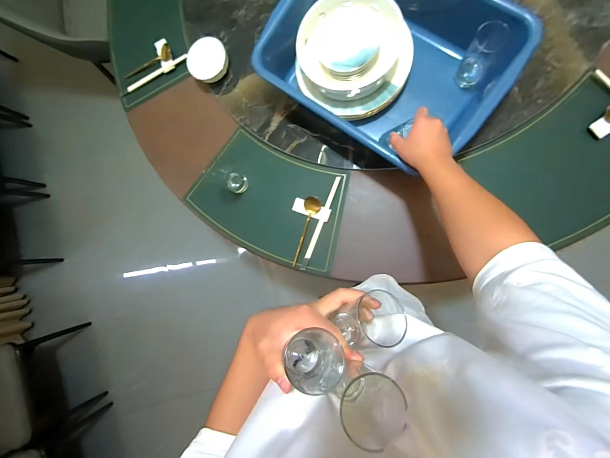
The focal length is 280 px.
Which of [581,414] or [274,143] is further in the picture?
[274,143]

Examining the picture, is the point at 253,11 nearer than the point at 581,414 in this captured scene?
No

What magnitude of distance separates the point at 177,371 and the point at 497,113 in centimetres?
228.0

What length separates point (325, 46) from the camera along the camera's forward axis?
2.260 feet

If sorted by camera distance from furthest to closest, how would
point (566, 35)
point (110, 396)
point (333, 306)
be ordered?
point (110, 396)
point (566, 35)
point (333, 306)

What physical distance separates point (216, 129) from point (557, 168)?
0.903 metres

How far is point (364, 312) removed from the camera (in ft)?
1.275

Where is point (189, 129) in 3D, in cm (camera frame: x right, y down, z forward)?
(-34.4, -29.6, 83.3)

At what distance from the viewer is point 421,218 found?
713 mm

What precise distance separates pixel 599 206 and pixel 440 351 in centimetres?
65.5

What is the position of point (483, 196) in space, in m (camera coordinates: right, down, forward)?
(0.264, -0.047, 0.411)

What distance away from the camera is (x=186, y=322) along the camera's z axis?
2148 millimetres

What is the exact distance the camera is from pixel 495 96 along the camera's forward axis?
1.821 feet

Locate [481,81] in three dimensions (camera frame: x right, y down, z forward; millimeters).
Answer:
(413, -344, 652)

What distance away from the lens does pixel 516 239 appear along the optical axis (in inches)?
14.53

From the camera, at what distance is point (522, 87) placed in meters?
0.664

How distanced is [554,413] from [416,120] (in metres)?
0.487

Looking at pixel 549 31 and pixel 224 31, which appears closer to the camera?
pixel 549 31

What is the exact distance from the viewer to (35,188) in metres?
1.753

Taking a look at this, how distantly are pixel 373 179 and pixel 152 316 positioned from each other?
1.968 metres

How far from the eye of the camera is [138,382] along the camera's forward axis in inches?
71.51

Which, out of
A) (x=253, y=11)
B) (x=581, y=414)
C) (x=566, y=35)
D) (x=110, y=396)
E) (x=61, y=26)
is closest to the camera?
(x=581, y=414)

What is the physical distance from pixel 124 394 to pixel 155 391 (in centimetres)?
18.4
